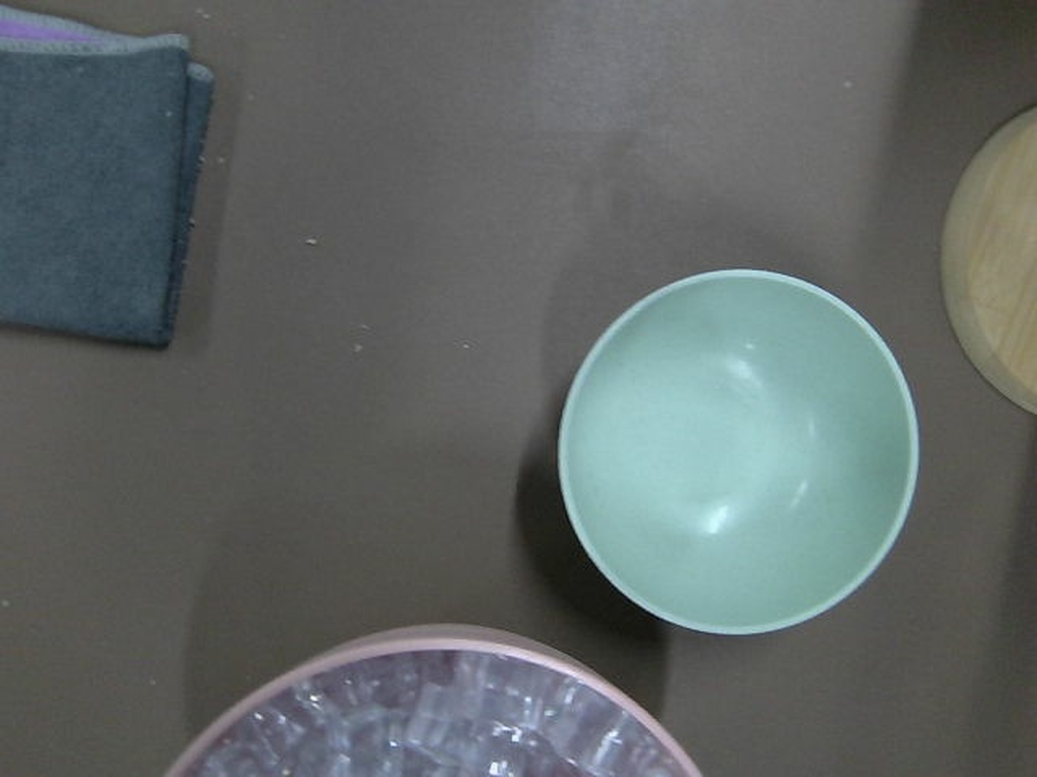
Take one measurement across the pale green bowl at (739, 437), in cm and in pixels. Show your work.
Actual size ≈ 13.4 cm
Edges: (738, 271), (738, 632)
Size in pixels = 632 - 271 = 361 px
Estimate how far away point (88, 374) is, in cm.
31.5
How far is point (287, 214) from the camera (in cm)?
32.1
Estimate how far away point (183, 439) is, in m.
0.32
